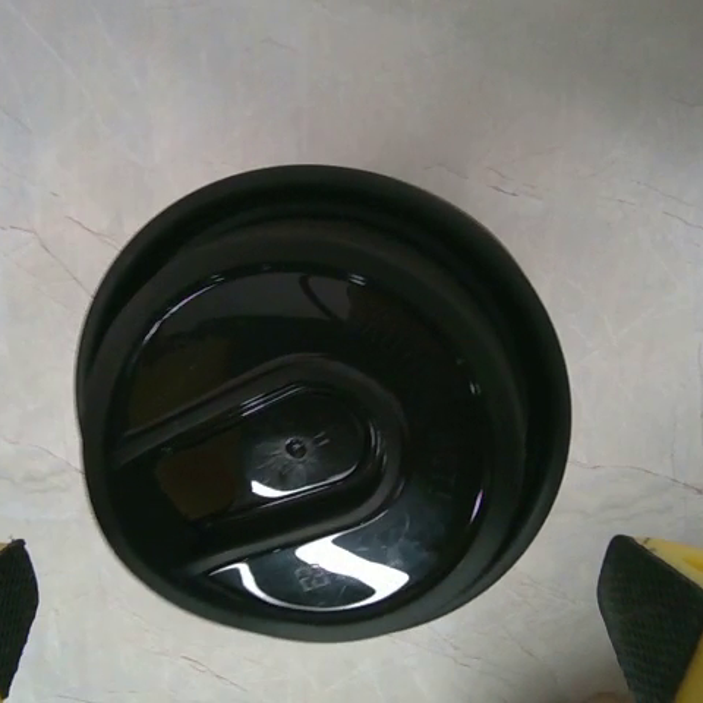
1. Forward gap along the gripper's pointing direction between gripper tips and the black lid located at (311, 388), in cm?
Approx. 1.9 cm.
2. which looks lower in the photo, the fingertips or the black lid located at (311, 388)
The fingertips.
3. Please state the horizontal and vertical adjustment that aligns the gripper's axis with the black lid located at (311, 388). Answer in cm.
Left: 0.1 cm and up: 2.3 cm.
